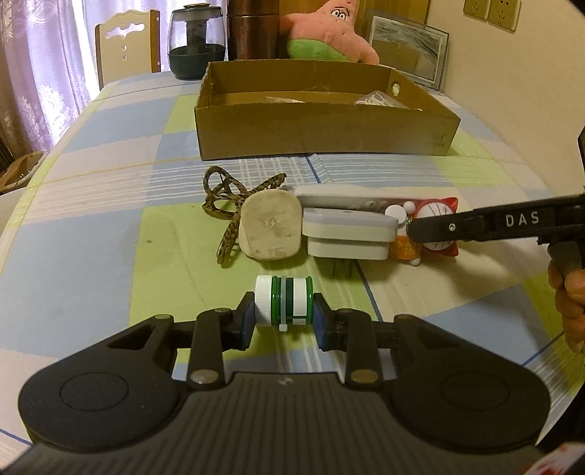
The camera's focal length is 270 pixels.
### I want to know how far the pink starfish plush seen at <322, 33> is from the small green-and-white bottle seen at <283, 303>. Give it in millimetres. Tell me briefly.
They're about 542 millimeters apart.

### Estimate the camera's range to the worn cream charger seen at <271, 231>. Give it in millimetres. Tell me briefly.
Maybe 190 millimeters.

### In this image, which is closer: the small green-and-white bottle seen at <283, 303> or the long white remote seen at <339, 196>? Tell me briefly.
Should be the small green-and-white bottle.

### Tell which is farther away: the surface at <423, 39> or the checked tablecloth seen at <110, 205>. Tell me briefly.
The surface at <423, 39> is the more distant one.

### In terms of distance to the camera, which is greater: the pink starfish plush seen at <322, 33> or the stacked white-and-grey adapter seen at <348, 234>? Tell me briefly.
Probably the pink starfish plush.

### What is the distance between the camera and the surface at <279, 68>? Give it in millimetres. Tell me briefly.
It's 405 millimeters away.

